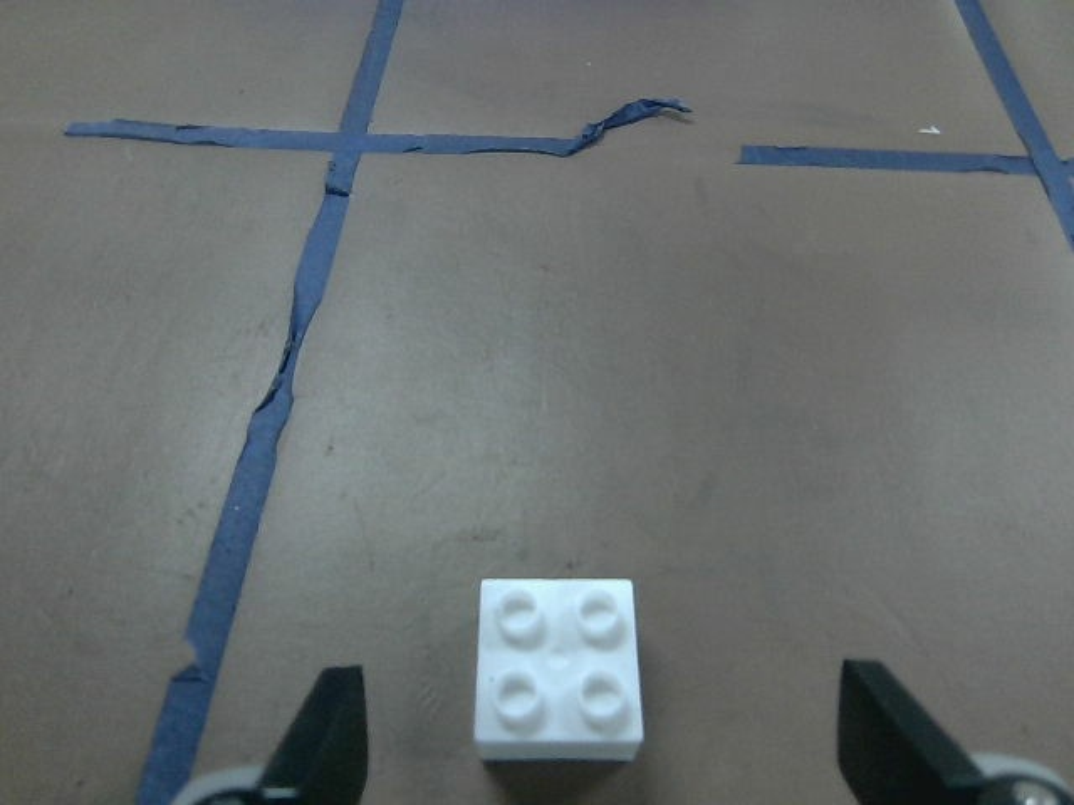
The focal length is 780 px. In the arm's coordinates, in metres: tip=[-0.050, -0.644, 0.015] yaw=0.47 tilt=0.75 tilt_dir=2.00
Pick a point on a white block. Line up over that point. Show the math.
White block: pixel (557, 641)
Going straight down, the gripper lands at: (597, 683)
Offset right in the image ≈ -0.008 m
Offset up in the image ≈ 0.005 m
Image right, in the arm's axes = (cos(yaw), sin(yaw)) = (cos(0.47), sin(0.47)) = (0.892, 0.453)
Image up, in the arm's axes = (-sin(yaw), cos(yaw)) = (-0.453, 0.892)
Move = offset right × image right + offset up × image up = -0.008 × (0.892, 0.453) + 0.005 × (-0.453, 0.892) = (-0.009, 0.001) m
Goal = tip + move = (-0.050, -0.644) + (-0.009, 0.001) = (-0.059, -0.643) m
Distance to move = √((-0.009)² + 0.001²) = 0.009 m
Lined up already (within 0.02 m)? 0.009 < 0.02, so yes
